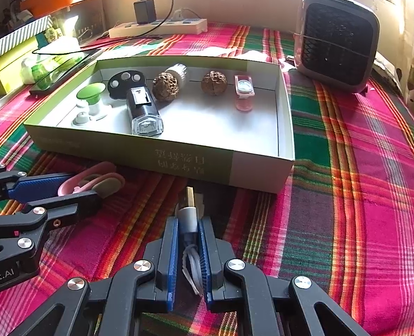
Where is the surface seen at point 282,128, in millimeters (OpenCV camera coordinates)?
(63, -33, 171)

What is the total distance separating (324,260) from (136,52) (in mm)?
414

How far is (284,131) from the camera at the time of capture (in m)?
0.162

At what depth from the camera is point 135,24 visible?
455 mm

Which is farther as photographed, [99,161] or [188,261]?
[99,161]

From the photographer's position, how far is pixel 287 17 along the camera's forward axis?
0.433 m

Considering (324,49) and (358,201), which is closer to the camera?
(358,201)

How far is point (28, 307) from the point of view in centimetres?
8.5

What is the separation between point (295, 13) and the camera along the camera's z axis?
41.7cm

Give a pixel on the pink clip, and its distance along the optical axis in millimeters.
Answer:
[92,180], 141 millimeters

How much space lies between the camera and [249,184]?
0.478ft

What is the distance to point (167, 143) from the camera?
132 mm

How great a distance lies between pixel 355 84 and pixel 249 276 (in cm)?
28.8

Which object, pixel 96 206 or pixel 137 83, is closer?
pixel 96 206

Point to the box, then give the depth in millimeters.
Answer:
[222, 165], 137 millimeters

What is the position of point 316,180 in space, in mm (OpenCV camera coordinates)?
(88, 9, 157)

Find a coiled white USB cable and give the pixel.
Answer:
(189, 214)

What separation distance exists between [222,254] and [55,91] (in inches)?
13.99

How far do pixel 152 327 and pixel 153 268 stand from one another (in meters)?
0.050

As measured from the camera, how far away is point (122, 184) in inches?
5.69
